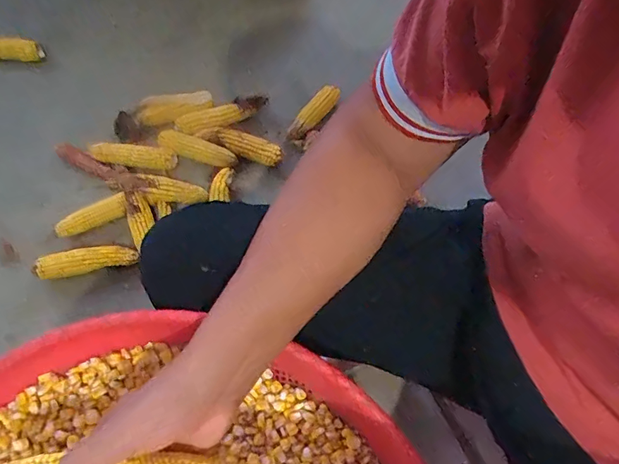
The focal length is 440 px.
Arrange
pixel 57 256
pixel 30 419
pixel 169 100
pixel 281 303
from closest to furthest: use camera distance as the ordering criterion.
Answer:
1. pixel 281 303
2. pixel 30 419
3. pixel 57 256
4. pixel 169 100

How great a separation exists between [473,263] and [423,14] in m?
0.248

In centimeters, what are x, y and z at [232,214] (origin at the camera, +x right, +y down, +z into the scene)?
(-7.3, -1.7, 41.4)

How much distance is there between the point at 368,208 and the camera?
33.4 cm

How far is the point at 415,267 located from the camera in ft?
1.435

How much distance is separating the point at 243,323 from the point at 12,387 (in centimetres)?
22.5

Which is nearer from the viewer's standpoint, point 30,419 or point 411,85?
point 411,85

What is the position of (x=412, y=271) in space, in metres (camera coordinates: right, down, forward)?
(0.100, 0.038, 0.436)

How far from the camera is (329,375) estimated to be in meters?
0.348

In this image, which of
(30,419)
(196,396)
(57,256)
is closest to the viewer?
(196,396)

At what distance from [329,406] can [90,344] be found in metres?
0.214

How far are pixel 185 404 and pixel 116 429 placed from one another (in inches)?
1.73

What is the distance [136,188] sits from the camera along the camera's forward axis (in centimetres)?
81.3

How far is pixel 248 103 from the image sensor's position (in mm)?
1015

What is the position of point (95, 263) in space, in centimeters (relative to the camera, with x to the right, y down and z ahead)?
(-41.2, 6.0, 81.2)

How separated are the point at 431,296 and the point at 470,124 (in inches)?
7.72

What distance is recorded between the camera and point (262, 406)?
37.5 cm

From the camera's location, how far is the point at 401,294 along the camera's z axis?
1.422 ft

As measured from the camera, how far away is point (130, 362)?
1.235 ft

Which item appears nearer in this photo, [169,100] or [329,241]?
[329,241]

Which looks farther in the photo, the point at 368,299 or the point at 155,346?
the point at 368,299

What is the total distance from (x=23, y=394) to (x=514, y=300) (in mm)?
412

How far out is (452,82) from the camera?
0.868 ft
